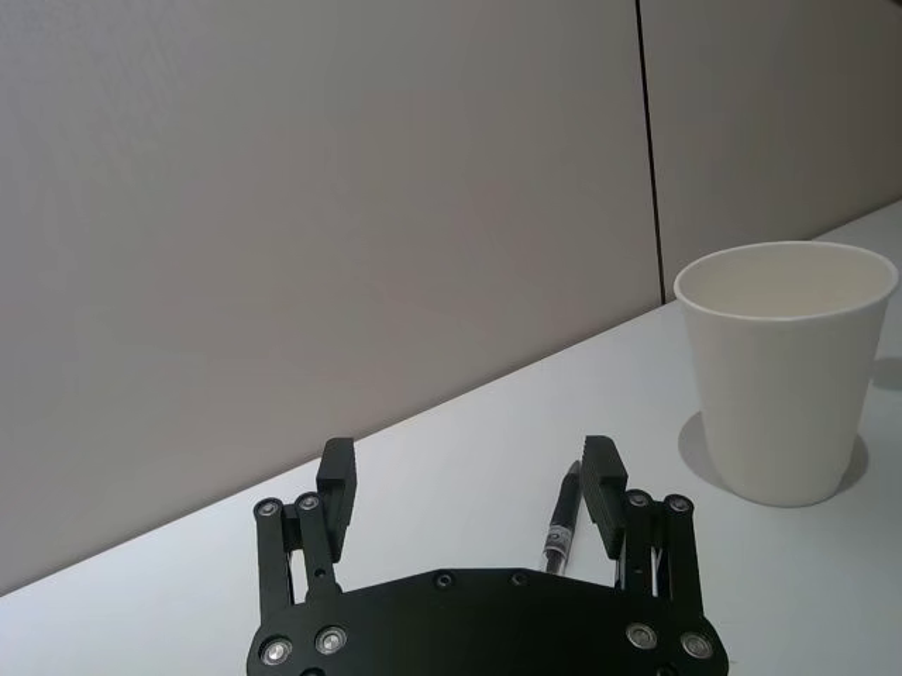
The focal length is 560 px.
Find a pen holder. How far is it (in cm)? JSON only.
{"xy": [782, 373], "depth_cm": 22.4}
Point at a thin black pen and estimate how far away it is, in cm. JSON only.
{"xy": [563, 518], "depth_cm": 29.2}
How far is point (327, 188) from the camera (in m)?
0.361
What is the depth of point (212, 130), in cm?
32.4
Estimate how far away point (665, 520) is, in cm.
15.1
